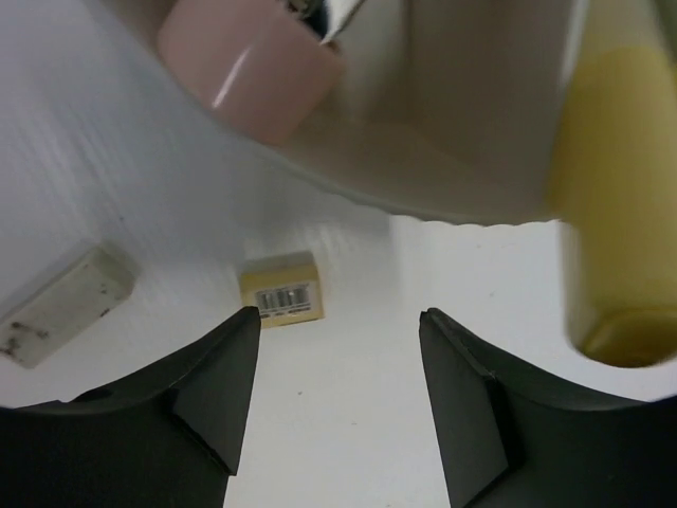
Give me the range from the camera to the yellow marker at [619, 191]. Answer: 5.3 centimeters.
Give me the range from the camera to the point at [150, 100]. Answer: 13.5 centimeters.
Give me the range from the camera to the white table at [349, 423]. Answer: 22.9 centimeters.
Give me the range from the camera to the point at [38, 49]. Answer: 12.3 centimeters.
